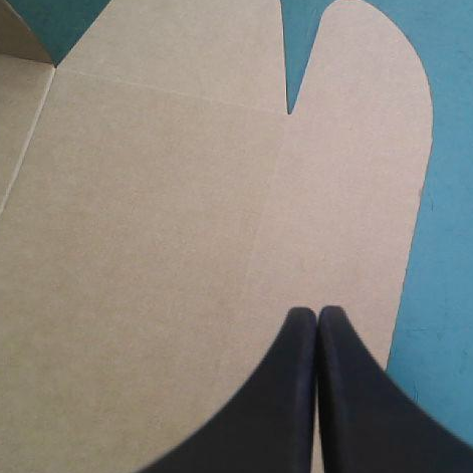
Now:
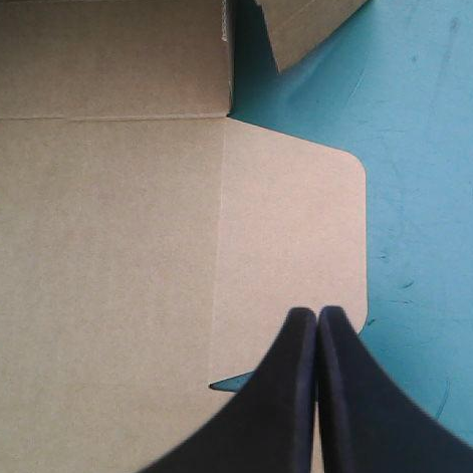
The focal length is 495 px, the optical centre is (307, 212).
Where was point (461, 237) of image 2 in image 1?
[422, 247]
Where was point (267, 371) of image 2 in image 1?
on the gripper
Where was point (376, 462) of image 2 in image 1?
on the gripper
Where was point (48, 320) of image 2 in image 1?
[8, 352]
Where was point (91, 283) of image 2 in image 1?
[53, 311]
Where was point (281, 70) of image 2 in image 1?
hidden
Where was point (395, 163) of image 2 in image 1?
hidden
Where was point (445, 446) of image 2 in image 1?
on the gripper
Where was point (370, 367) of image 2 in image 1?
on the gripper
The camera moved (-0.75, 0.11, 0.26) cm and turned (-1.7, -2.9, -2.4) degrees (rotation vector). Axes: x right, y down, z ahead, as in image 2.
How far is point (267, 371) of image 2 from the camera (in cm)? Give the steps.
Same point in image 1: it moves with the camera, so can't triangulate
Depth by eye ≈ 8.8 cm
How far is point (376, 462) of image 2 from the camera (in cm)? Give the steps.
Same point in image 1: it moves with the camera, so can't triangulate
Depth by eye ≈ 6.1 cm
